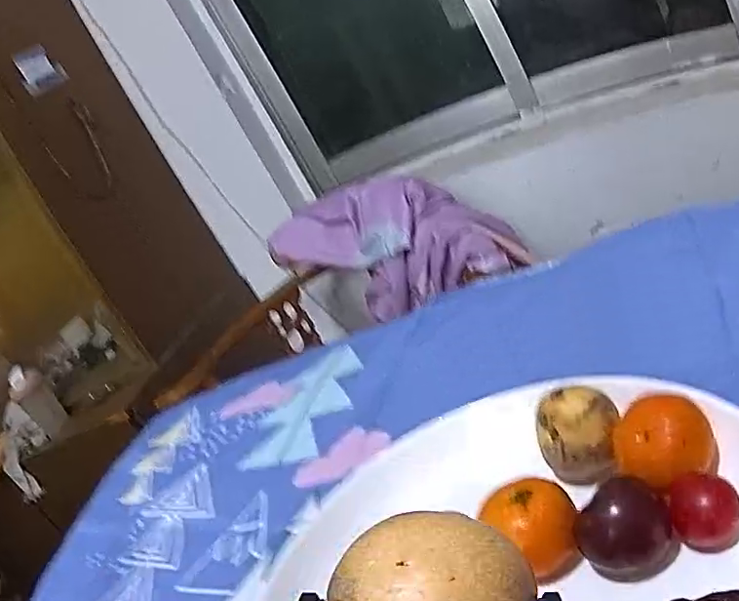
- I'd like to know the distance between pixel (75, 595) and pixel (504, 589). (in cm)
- 50 centimeters
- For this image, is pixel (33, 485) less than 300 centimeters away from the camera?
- Yep
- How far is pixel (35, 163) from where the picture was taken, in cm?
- 107 centimeters
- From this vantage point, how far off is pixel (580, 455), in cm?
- 26 centimeters
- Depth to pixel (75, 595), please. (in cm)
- 45 centimeters
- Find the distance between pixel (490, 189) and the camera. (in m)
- 1.28 meters
